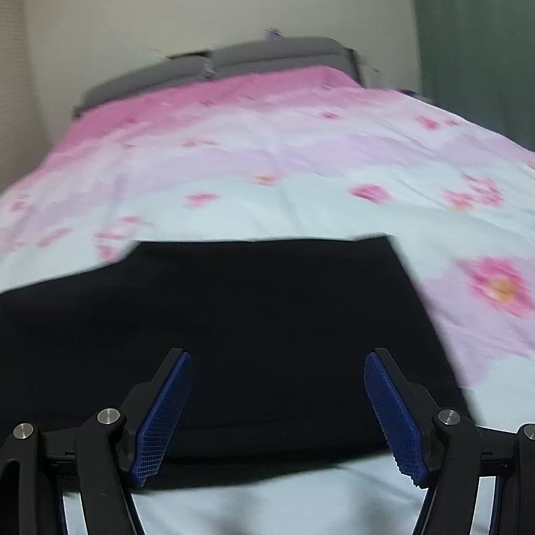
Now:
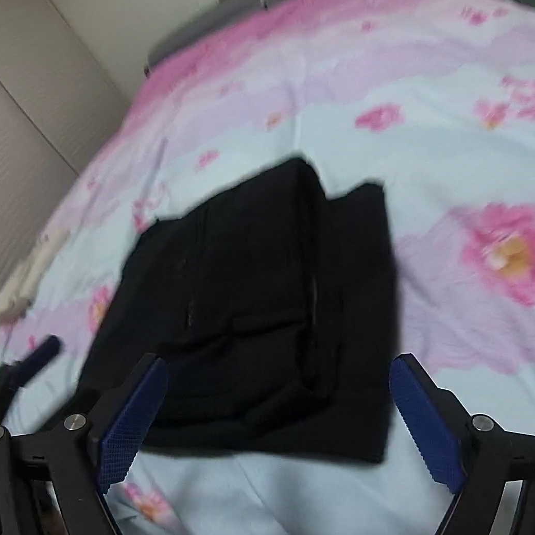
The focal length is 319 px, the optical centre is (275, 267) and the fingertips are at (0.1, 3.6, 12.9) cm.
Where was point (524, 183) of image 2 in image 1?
[497, 245]
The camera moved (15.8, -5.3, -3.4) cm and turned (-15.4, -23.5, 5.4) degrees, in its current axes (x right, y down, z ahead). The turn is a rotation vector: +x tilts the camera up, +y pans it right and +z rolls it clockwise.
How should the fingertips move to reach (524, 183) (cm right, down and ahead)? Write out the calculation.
In image 1: (497, 245)
Lens distortion: too large to triangulate
Estimated depth ~ 19.7 cm
Right of the camera ~ 20.7 cm
Down from the camera ~ -7.0 cm
From the fingertips = (right, down, depth) - fingertips = (20.7, -7.0, 19.7) - (0.1, 3.6, 12.9) = (20.6, -10.6, 6.8) cm
Between the fingers? no
